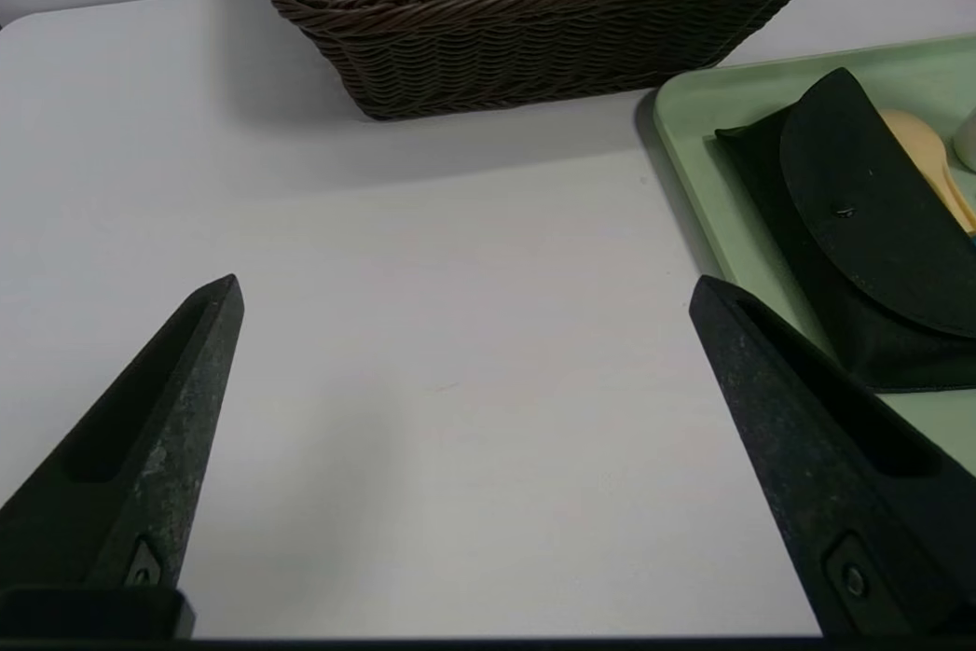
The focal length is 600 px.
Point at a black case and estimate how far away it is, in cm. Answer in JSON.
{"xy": [867, 231], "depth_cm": 27.6}
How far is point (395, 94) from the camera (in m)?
0.343
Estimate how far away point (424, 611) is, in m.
0.243
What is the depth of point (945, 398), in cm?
27.1
